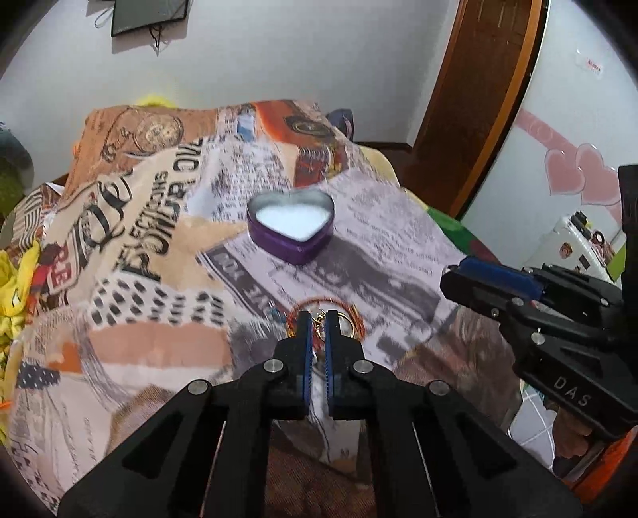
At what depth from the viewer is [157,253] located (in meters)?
0.196

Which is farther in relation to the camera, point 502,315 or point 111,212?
point 111,212

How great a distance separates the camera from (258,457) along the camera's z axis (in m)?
0.044

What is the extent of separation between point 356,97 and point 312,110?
3.493 ft

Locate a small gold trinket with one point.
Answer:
(319, 316)

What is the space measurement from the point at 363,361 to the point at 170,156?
38.4cm

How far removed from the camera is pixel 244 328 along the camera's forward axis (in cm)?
17.7

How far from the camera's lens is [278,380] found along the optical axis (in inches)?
2.91

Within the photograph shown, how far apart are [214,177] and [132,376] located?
0.262 meters

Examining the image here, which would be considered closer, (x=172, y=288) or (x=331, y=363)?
(x=331, y=363)

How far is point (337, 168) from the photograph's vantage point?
42.0 cm

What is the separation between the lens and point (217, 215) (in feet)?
0.931

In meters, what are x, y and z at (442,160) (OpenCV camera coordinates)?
(1.025, -0.805, 1.748)

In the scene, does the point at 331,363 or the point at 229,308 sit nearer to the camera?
the point at 331,363

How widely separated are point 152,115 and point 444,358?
0.719 m

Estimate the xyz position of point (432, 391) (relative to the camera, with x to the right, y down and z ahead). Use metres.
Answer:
(0.036, 0.042, 0.063)

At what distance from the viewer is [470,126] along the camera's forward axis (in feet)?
4.599

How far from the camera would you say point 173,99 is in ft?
3.084
